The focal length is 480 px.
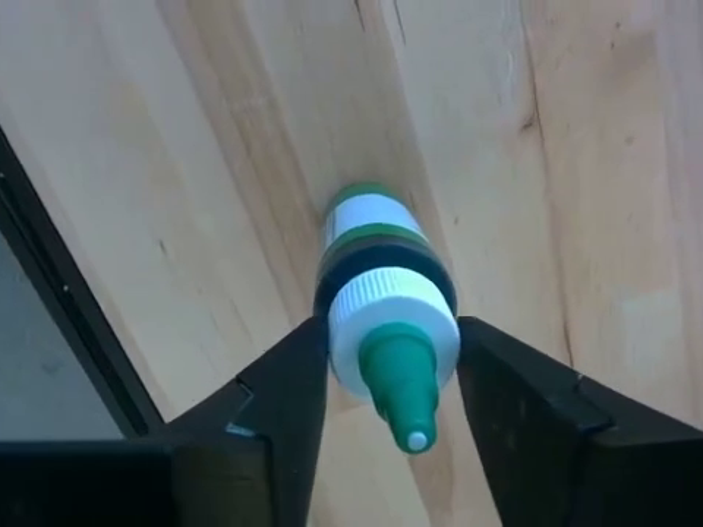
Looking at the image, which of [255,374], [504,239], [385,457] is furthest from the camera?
[385,457]

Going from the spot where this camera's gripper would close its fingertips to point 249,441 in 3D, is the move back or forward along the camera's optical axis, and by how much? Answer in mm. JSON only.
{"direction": "back", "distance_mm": 53}

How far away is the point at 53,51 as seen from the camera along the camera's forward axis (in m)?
0.164

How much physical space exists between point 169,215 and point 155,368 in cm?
6.8

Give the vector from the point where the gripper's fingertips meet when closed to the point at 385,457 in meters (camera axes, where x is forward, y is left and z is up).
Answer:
(0.116, -0.004, -0.073)

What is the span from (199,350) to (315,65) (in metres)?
0.124

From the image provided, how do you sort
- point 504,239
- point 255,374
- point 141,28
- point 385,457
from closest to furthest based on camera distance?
point 255,374, point 141,28, point 504,239, point 385,457

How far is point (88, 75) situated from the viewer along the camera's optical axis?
0.166 meters

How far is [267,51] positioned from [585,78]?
0.114 m

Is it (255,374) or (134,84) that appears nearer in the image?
(255,374)

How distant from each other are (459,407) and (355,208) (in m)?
0.115

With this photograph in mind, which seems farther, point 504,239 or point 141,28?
point 504,239

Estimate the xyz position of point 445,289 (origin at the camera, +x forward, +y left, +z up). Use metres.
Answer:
(0.108, -0.021, -0.006)

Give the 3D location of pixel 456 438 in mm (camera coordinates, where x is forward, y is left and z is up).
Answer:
(222, -49, -82)

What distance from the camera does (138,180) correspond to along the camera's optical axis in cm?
17.9

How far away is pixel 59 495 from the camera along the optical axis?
3.4cm

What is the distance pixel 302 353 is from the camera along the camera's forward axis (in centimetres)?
8.5

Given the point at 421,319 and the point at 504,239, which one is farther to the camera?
the point at 504,239

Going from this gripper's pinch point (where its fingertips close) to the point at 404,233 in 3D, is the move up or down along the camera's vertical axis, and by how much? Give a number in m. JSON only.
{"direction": "up", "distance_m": 0.026}

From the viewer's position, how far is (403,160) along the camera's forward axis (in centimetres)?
17.8

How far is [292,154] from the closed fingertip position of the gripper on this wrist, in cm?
9.6

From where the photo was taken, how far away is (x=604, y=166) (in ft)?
0.592

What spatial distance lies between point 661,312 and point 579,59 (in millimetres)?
113

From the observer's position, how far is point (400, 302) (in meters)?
0.093

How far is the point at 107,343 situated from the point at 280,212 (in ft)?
0.304

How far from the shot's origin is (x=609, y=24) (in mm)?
164

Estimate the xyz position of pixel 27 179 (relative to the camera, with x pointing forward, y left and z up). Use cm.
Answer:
(17.7, 12.1, 3.1)
